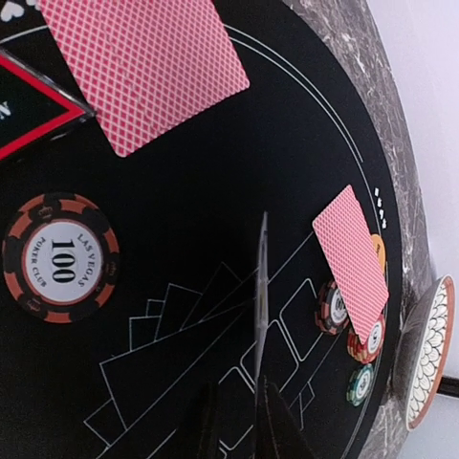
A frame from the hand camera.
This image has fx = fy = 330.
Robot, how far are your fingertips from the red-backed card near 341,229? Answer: 146mm
